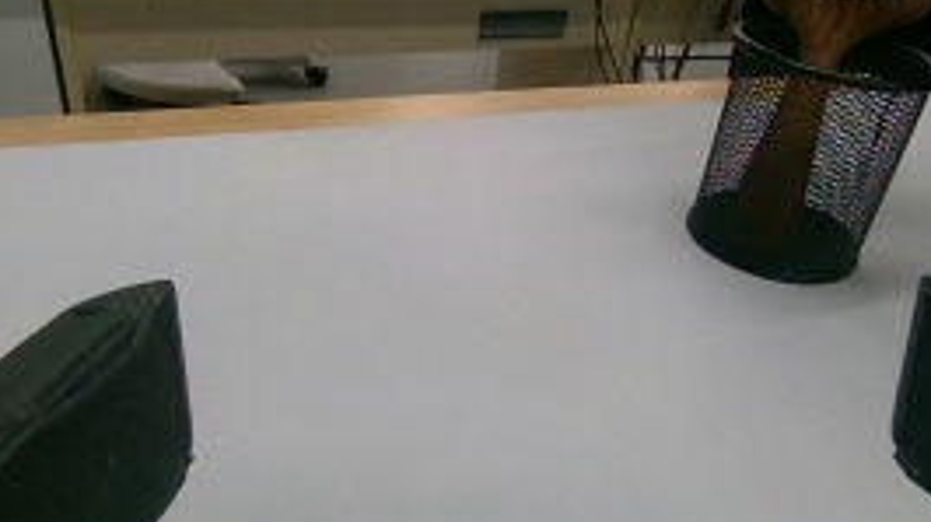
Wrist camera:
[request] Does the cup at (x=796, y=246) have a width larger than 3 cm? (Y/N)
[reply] Y
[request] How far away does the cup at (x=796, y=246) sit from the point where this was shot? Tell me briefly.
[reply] 34.0 cm, roughly.
